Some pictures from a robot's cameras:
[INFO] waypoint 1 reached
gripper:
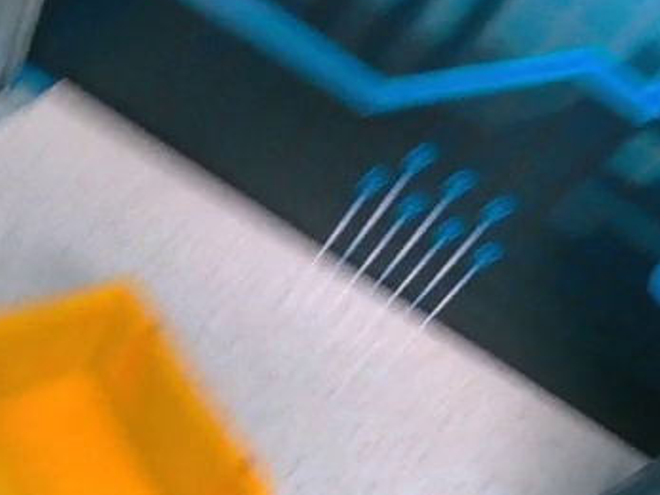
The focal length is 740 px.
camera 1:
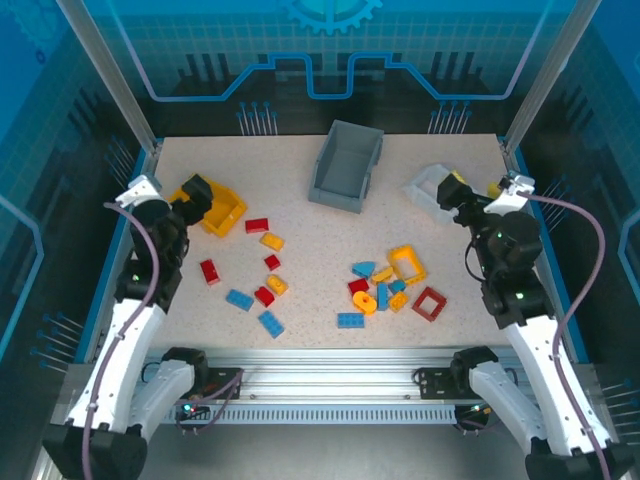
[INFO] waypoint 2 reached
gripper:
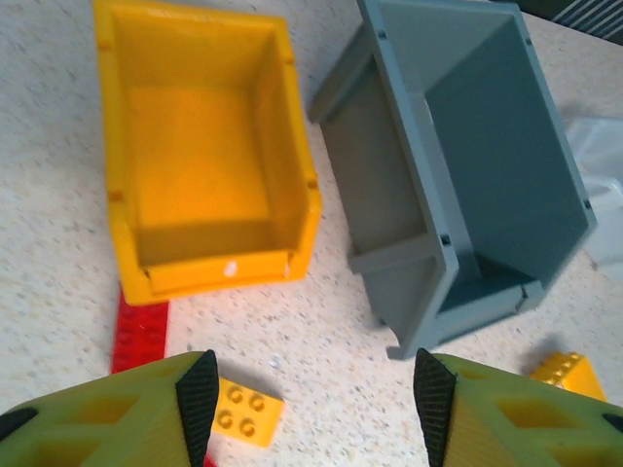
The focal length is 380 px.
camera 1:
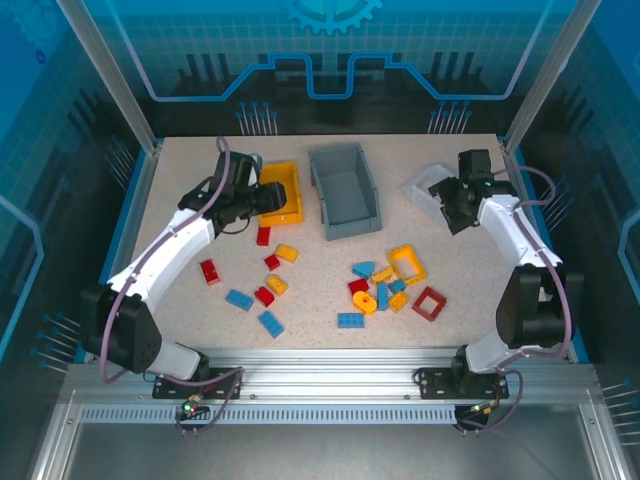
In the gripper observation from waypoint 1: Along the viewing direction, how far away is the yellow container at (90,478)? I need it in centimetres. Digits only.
40.0
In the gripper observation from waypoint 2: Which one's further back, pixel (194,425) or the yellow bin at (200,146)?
yellow bin at (200,146)
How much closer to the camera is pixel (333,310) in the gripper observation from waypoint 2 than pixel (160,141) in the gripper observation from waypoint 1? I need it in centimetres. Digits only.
32.2
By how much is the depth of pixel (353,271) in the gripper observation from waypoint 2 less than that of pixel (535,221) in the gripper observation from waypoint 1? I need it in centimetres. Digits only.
27.0
